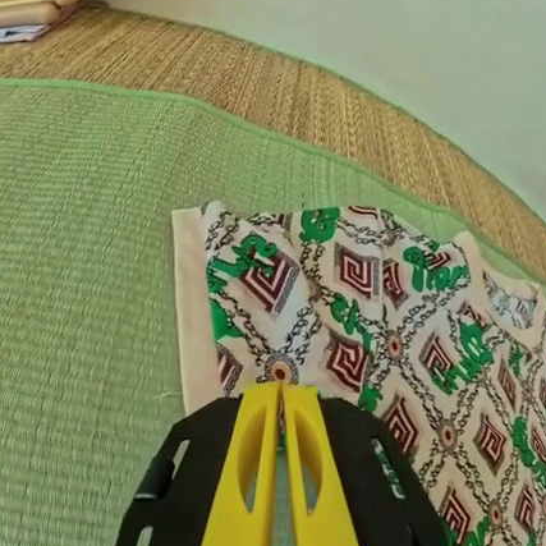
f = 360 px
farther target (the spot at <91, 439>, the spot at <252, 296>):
the spot at <252, 296>
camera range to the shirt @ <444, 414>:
10.9 inches
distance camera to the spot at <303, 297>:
11.1 inches
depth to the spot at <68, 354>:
7.7 inches
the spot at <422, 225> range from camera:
17.2 inches
